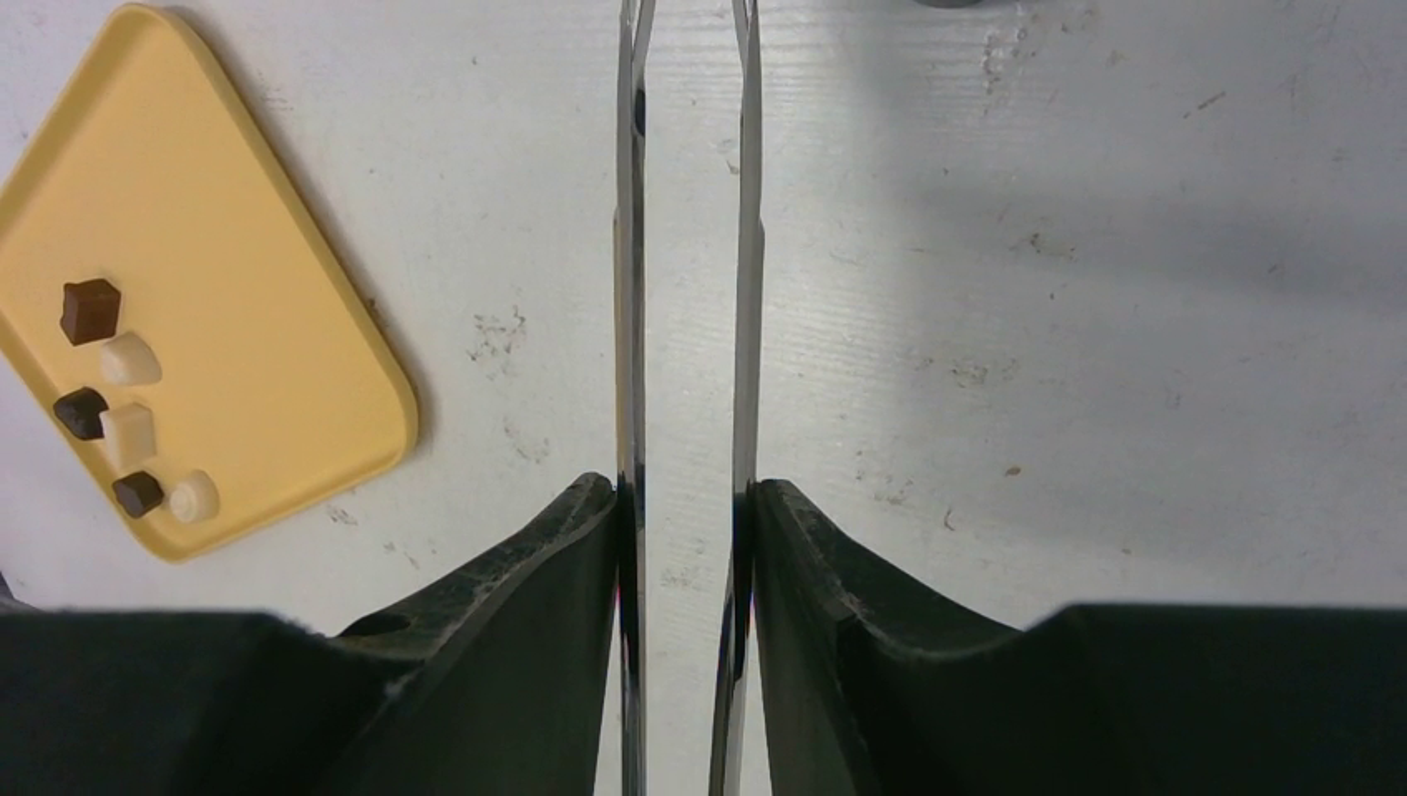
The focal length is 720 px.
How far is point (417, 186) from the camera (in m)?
0.285
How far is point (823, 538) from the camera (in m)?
0.103
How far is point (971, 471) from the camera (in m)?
0.239
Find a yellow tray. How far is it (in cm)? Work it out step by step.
Location: (148, 199)
Edges: (52, 109), (293, 512)
Apparent span = √((293 - 52)² + (512 - 109)²) = 470 px
Real span ≈ 22.7 cm
Depth = focal length × real span / apparent span = 720 × 22.7 / 470 = 34.8 cm
